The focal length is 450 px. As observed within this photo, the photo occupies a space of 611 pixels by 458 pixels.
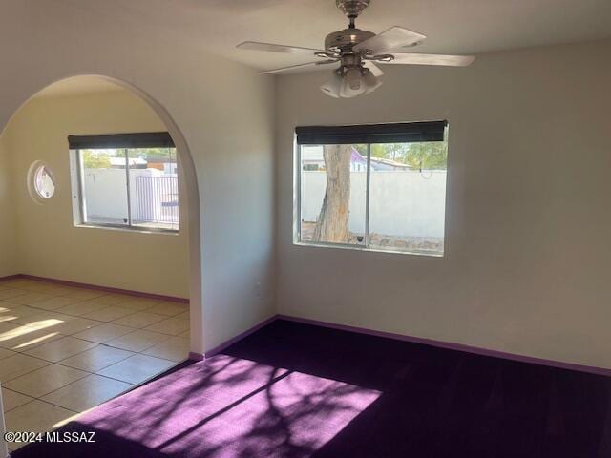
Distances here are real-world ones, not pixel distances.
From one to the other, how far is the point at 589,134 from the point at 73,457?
159 inches

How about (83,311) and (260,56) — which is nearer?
(260,56)

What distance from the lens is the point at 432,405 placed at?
2.99 meters

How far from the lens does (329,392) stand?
3178mm

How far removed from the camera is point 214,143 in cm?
370

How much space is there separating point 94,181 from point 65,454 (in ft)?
13.5

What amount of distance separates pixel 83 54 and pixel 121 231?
3286mm

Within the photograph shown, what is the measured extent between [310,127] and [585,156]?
232 centimetres

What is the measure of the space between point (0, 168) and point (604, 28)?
279 inches

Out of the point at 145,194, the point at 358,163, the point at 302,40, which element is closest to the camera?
the point at 302,40

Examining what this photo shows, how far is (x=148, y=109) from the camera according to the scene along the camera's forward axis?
17.0ft

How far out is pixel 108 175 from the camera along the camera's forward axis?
568 cm

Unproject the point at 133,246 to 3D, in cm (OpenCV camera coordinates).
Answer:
(-213, 22, 553)

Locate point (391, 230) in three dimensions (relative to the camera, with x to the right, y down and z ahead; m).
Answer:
(0.81, 0.01, 4.20)

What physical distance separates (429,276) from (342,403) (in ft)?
4.88

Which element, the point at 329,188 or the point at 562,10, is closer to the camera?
the point at 562,10

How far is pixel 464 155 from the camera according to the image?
3754 mm

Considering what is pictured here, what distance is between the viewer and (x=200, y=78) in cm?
355

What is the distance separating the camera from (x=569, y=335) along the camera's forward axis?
139 inches

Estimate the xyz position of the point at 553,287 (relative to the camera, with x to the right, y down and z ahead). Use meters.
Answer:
(1.97, 0.47, 3.56)

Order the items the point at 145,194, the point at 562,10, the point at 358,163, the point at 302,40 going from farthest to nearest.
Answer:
the point at 145,194 → the point at 358,163 → the point at 302,40 → the point at 562,10

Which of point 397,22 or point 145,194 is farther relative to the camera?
point 145,194

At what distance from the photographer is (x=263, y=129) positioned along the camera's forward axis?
436 cm
